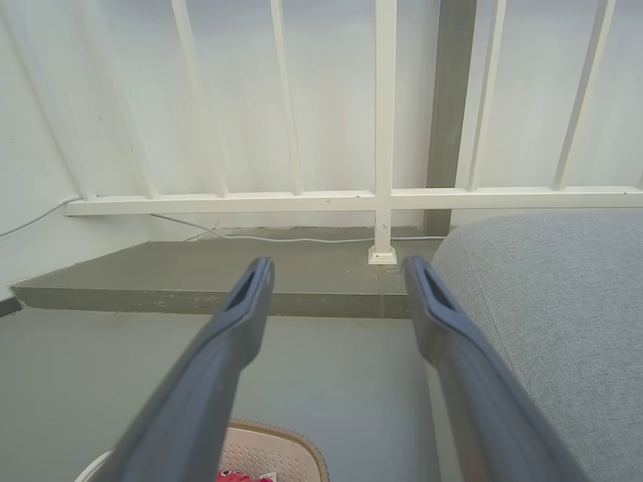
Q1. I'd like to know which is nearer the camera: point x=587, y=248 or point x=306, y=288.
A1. Point x=587, y=248.

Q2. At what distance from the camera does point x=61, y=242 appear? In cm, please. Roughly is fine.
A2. Approx. 92 centimeters.

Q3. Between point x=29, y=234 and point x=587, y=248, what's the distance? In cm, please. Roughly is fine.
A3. Approx. 119 centimeters.

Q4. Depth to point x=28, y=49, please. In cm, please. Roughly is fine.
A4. Approx. 71 centimeters.

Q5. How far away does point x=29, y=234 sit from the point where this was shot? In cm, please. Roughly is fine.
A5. Approx. 86 centimeters.

